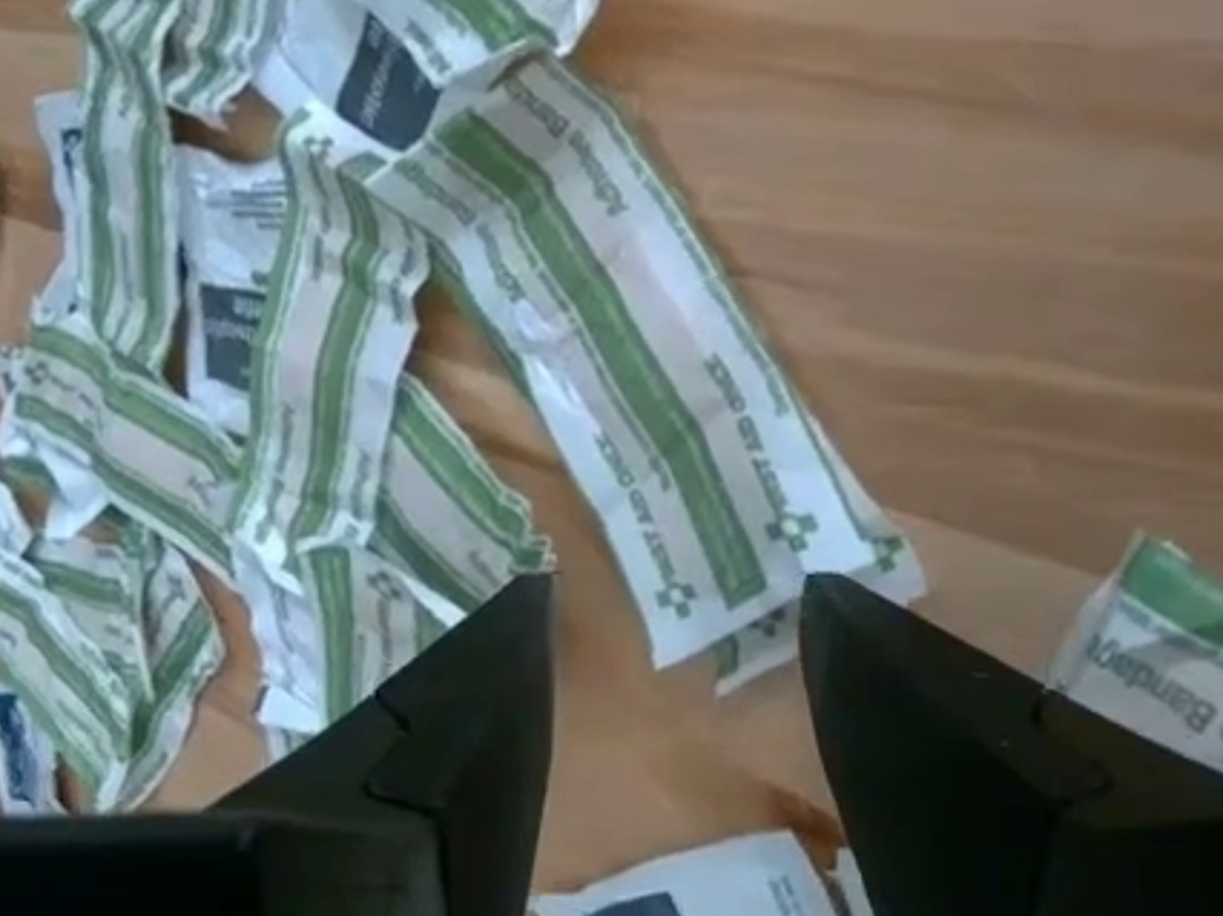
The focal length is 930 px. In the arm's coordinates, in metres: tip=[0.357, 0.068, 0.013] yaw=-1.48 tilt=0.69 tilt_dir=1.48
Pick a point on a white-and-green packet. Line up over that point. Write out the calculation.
White-and-green packet: pixel (1195, 664)
Where the gripper would land: (756, 569)
Error right in the image ≈ 0.049 m
Error up in the image ≈ 0.003 m
Image right, in the arm's axes = (cos(yaw), sin(yaw)) = (cos(-1.48), sin(-1.48)) = (0.091, -0.996)
Image up, in the arm's axes = (-sin(yaw), cos(yaw)) = (0.996, 0.091)
Move = error right · image right + error up · image up = 0.049 · (0.091, -0.996) + 0.003 · (0.996, 0.091) = (0.007, -0.049) m
Goal = tip + move = (0.357, 0.068) + (0.007, -0.049) = (0.364, 0.019) m
Length of the move = √(0.007² + (-0.049)²) = 0.049 m
Lined up before the move (within 0.02 m)? 0.049 ≥ 0.02, so no
